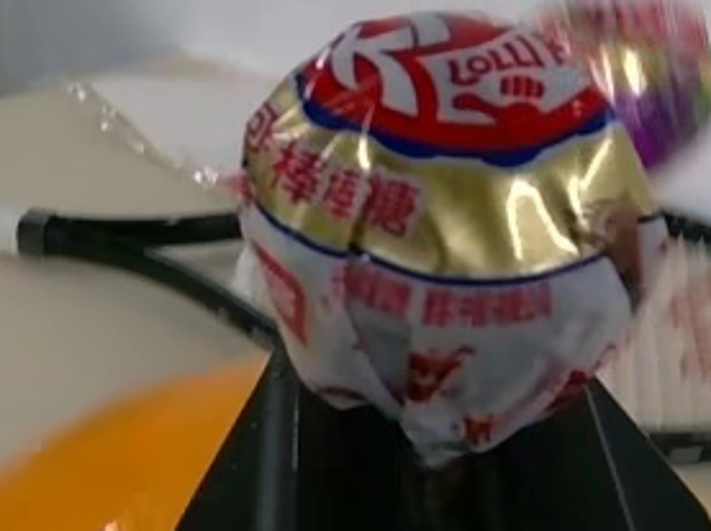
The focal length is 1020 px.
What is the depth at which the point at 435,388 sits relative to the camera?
0.063 m

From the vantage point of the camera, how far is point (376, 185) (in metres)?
0.062

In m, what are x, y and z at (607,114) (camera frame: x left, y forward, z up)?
(-0.016, 0.065, 0.010)

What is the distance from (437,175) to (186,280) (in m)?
0.515

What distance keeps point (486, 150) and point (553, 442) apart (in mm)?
21

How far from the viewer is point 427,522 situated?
0.221 ft

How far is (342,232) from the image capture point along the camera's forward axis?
0.062m

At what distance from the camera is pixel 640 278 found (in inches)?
2.47

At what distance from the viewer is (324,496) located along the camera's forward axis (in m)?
0.063

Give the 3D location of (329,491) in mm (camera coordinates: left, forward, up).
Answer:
(2, 64, -14)

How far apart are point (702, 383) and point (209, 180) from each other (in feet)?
1.179

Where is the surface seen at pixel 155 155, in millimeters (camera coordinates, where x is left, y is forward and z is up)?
(146, 740, 82)

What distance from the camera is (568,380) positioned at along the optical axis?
65 millimetres

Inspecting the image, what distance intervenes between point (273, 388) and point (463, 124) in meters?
0.022

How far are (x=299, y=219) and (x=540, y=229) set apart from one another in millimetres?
15

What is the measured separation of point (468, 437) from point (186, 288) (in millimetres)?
509

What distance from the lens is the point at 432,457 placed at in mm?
68

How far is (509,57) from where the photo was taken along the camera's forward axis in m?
0.067
